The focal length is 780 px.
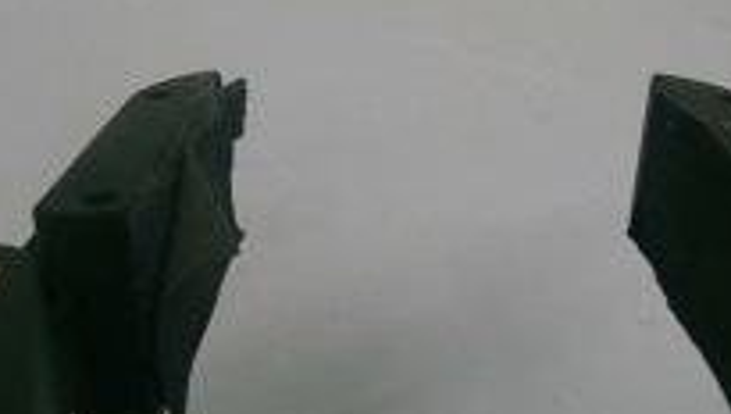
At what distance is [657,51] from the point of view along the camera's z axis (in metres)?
0.20

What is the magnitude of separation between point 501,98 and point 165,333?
121mm

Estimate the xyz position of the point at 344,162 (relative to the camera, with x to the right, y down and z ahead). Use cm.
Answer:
(-0.4, -1.0, 16.7)

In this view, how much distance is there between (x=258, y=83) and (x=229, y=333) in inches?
2.50

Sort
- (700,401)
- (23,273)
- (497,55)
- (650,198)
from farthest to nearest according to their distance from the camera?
(497,55)
(700,401)
(650,198)
(23,273)

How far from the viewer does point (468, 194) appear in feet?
0.54

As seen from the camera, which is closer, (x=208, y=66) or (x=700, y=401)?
(x=700, y=401)

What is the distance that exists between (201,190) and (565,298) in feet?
0.28

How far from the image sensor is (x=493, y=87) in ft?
0.61

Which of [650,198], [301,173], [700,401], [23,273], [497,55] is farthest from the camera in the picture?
[497,55]

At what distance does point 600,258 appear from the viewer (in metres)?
0.16

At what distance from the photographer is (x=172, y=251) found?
8.6 centimetres

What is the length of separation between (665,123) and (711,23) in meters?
0.13

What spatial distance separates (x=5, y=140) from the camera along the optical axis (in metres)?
0.16

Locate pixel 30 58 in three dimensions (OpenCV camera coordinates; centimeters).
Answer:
(-7.5, -3.3, 17.5)

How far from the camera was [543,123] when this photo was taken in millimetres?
181

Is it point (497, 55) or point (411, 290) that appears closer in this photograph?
point (411, 290)

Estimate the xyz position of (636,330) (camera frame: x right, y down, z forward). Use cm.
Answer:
(5.3, 2.4, 15.0)

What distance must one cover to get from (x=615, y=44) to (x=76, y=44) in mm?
134

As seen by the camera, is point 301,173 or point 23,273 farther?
point 301,173

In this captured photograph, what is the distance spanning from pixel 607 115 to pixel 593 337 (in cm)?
6.2

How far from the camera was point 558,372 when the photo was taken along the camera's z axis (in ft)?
0.47

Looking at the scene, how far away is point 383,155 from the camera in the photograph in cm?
17.0
